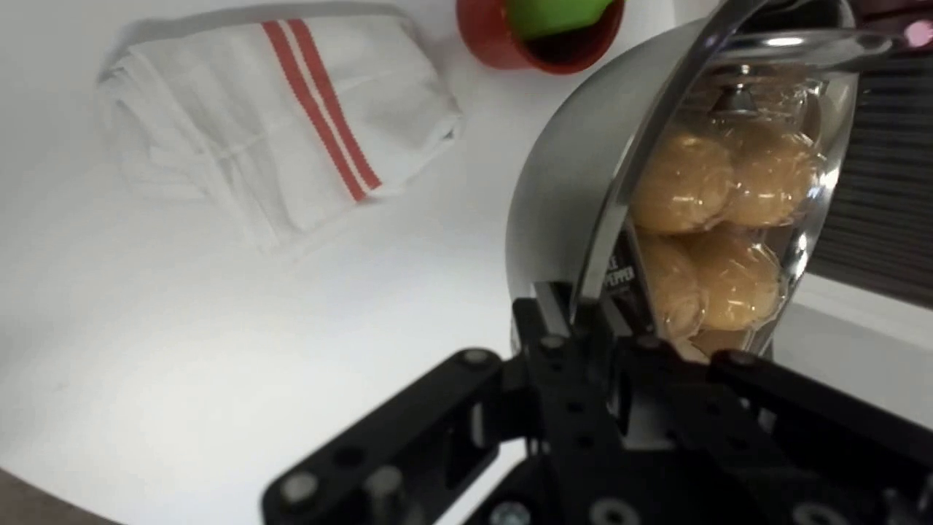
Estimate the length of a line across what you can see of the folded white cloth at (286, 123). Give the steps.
Physical size ≈ 20.7 cm
Endpoints: (109, 150), (456, 99)
Size in the image = √((456 − 109)² + (150 − 99)²) = 351 px
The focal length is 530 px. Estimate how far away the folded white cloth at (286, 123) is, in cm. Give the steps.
Depth = focal length × physical size ÷ size in the image = 530 × 20.7 ÷ 351 = 31.3 cm
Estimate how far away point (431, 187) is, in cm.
39.6
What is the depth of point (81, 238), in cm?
31.1
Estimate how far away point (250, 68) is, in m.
0.317
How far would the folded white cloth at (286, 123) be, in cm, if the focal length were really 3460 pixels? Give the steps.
Depth = focal length × physical size ÷ size in the image = 3460 × 20.7 ÷ 351 = 204.1 cm
